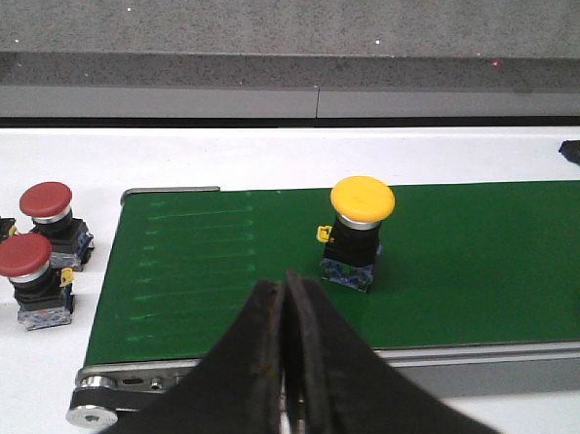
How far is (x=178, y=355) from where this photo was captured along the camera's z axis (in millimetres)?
289

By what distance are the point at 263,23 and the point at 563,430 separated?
0.483 metres

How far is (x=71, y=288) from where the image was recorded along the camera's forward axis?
0.376m

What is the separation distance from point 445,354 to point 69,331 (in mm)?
276

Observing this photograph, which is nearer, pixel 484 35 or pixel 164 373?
pixel 164 373

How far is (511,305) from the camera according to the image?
0.324 m

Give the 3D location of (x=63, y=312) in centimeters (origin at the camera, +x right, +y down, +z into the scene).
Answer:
(-17.2, 7.3, 36.5)

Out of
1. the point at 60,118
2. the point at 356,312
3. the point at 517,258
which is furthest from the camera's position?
the point at 60,118

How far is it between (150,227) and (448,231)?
22.7 cm

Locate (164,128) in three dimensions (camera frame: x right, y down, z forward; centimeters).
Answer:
(-14.9, -10.5, 56.3)

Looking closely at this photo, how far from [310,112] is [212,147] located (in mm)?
125

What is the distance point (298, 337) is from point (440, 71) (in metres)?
0.494

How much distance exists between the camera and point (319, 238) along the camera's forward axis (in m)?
0.340

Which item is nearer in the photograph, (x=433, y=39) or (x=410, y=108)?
(x=433, y=39)

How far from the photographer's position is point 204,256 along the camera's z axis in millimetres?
344

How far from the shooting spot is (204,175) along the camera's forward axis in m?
0.508

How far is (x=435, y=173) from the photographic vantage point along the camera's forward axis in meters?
0.522

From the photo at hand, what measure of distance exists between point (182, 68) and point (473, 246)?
1.134 ft

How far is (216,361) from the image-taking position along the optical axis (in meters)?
0.078

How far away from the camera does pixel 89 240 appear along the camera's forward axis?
0.417 m

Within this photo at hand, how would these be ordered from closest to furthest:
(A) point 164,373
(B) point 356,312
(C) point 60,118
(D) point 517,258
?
(A) point 164,373, (B) point 356,312, (D) point 517,258, (C) point 60,118

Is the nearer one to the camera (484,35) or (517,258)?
(517,258)

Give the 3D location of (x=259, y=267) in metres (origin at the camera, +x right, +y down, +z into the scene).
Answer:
(-0.021, 0.035, 0.339)
